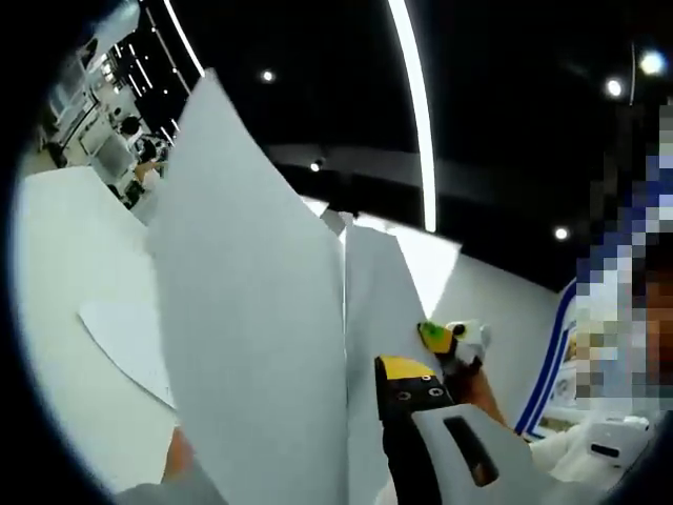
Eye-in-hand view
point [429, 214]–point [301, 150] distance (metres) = 2.23
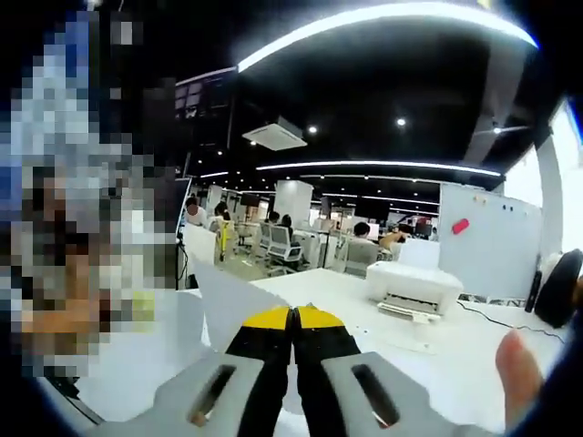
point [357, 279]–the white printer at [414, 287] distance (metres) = 0.46
